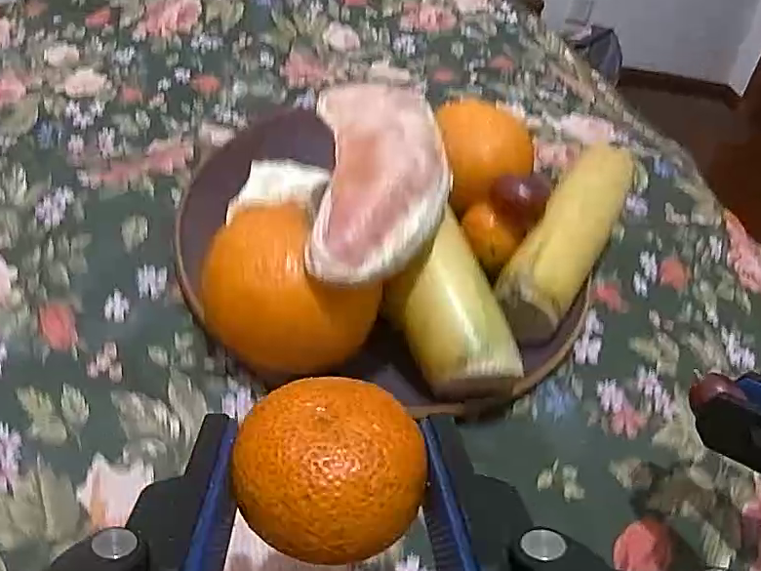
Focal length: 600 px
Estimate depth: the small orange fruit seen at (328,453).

10.0 cm

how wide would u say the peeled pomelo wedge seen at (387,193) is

4.3 cm

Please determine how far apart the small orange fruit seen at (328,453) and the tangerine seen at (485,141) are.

20.9 cm

